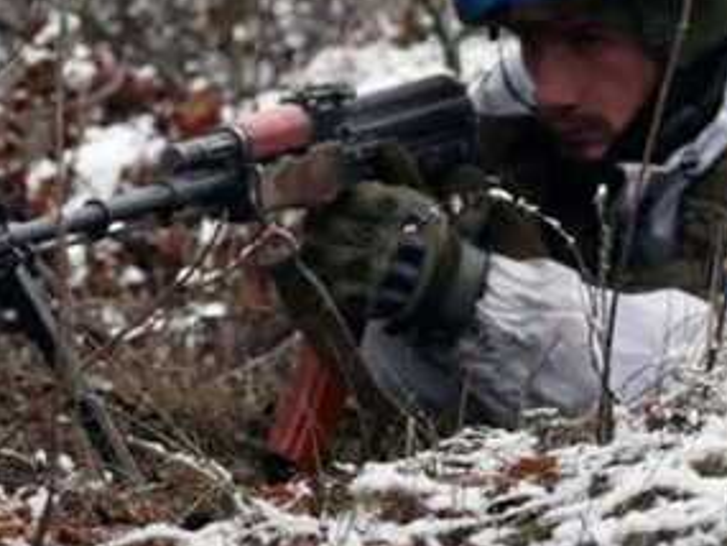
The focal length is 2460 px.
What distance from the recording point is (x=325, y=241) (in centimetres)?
403

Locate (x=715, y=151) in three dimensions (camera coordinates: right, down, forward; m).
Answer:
(0.62, -0.21, 4.33)

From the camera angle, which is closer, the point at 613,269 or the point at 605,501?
the point at 605,501

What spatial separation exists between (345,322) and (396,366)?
0.21 metres

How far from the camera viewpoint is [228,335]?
18.1 feet

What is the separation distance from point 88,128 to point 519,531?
13.4 feet

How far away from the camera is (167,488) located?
344 cm

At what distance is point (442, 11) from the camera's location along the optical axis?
7.91 meters

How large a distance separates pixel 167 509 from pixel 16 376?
1547mm

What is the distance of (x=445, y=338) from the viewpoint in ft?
13.5

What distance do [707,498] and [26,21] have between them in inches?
163

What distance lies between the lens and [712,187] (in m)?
4.35

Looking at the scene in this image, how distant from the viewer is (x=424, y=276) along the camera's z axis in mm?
3985

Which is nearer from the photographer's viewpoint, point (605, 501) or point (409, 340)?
point (605, 501)

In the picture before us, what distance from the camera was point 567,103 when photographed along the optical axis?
4.37 meters

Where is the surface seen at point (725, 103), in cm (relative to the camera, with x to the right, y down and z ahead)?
(64, -30, 434)

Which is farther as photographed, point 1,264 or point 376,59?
point 376,59

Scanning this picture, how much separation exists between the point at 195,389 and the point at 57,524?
1.81m

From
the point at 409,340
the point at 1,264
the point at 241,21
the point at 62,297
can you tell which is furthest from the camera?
the point at 241,21

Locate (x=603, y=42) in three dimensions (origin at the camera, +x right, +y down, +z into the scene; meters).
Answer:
(0.42, -0.41, 4.31)

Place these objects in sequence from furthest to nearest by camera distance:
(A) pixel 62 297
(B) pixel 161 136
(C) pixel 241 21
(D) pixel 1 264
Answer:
1. (C) pixel 241 21
2. (B) pixel 161 136
3. (D) pixel 1 264
4. (A) pixel 62 297

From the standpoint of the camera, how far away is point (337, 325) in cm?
423

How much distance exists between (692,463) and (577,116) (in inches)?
56.5
